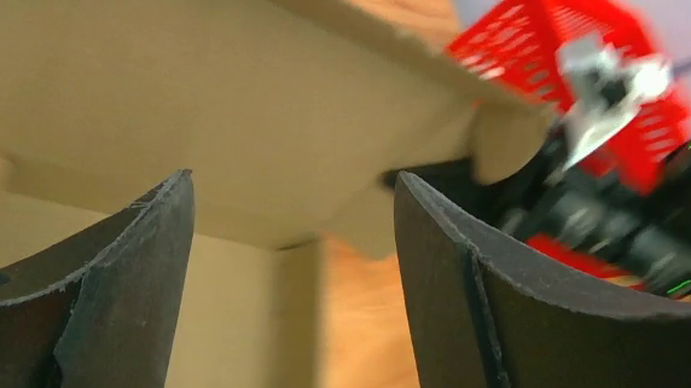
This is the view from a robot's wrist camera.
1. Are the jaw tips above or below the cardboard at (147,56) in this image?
The jaw tips appear below the cardboard at (147,56) in the image.
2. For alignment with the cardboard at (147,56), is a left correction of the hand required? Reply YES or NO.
YES.
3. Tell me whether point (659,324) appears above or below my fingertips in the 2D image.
In the 2D image, point (659,324) is below the fingertips.
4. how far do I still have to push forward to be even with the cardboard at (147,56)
It's 123 mm.
